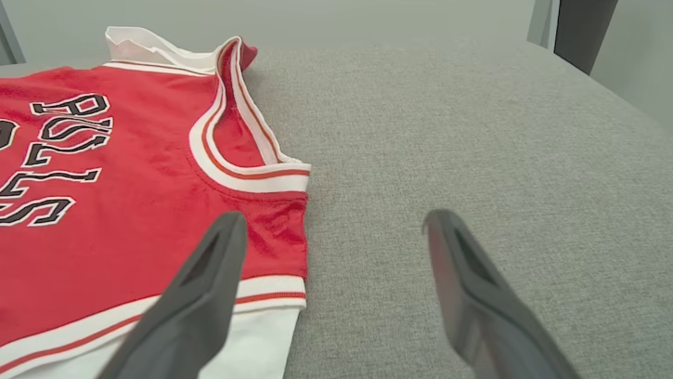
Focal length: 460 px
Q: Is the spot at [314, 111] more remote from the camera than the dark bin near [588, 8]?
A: no
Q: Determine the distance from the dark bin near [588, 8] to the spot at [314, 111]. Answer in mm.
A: 1098 millimetres
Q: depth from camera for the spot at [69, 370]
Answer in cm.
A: 20.4 centimetres
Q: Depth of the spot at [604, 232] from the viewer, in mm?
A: 270 millimetres
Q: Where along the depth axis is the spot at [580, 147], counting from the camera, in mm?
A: 338 millimetres
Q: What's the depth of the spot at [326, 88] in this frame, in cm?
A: 40.0 centimetres
